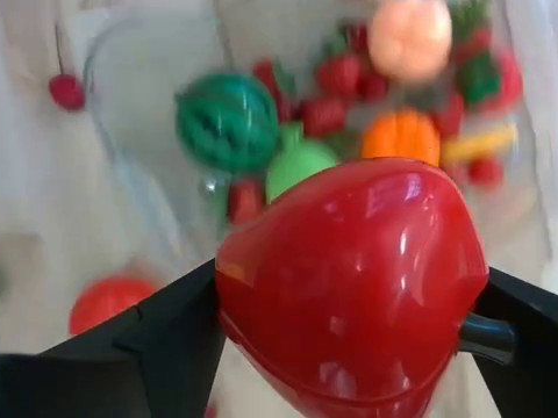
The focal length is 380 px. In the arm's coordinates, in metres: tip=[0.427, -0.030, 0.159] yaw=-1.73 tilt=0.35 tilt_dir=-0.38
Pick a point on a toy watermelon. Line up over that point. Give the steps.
Toy watermelon: at (228, 116)
Where the gripper would land: (352, 272)
Offset right in the picture ≈ -0.050 m
Offset up in the picture ≈ 0.067 m
Picture right, in the arm's axes = (cos(yaw), sin(yaw)) = (cos(-1.73), sin(-1.73)) = (-0.159, -0.987)
Picture up, in the arm's axes = (-sin(yaw), cos(yaw)) = (0.987, -0.159)
Move = offset right * picture right + offset up * picture up = -0.050 * (-0.159, -0.987) + 0.067 * (0.987, -0.159) = (0.074, 0.039) m
Target = tip + move = (0.427, -0.030) + (0.074, 0.039) = (0.501, 0.009) m
Distance to move = sqrt(0.074^2 + 0.039^2) = 0.084 m
Lined up before moving (within 0.02 m)? 0.084 >= 0.02, so no
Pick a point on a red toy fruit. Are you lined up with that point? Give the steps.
Red toy fruit: at (114, 294)
Where the gripper would land: (352, 272)
Offset right in the picture ≈ -0.122 m
Offset up in the picture ≈ -0.035 m
Picture right, in the arm's axes = (cos(yaw), sin(yaw)) = (cos(-1.73), sin(-1.73)) = (-0.159, -0.987)
Picture up, in the arm's axes = (-sin(yaw), cos(yaw)) = (0.987, -0.159)
Move = offset right * picture right + offset up * picture up = -0.122 * (-0.159, -0.987) + (-0.035) * (0.987, -0.159) = (-0.015, 0.126) m
Target = tip + move = (0.427, -0.030) + (-0.015, 0.126) = (0.412, 0.096) m
Distance to move = sqrt((-0.015)^2 + 0.126^2) = 0.127 m
Lined up (within 0.02 m)? 0.127 >= 0.02, so no
